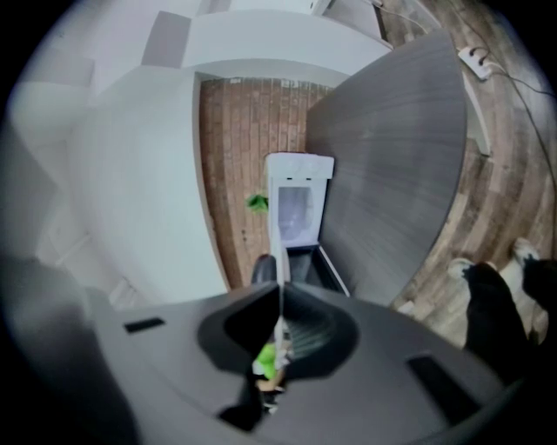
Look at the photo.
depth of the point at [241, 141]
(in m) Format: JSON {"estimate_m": 0.707}
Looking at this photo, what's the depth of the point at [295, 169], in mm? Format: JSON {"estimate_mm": 437}
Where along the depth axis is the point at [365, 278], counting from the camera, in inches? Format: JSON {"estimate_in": 12.7}
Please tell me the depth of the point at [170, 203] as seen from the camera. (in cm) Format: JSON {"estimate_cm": 68.0}
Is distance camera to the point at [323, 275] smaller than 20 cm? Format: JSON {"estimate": false}
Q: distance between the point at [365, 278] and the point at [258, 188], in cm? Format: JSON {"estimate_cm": 76.0}
